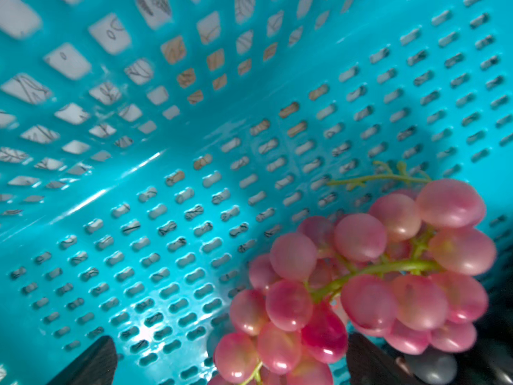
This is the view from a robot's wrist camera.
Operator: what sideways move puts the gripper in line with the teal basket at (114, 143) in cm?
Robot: Roughly 5.0 cm left for the teal basket at (114, 143).
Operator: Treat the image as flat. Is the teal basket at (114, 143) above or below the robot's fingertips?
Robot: In the image, the teal basket at (114, 143) is above the robot's fingertips.
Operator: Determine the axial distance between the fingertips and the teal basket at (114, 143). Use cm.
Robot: 4.5 cm in the pointing direction.
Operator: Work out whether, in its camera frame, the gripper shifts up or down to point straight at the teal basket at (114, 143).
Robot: Up.
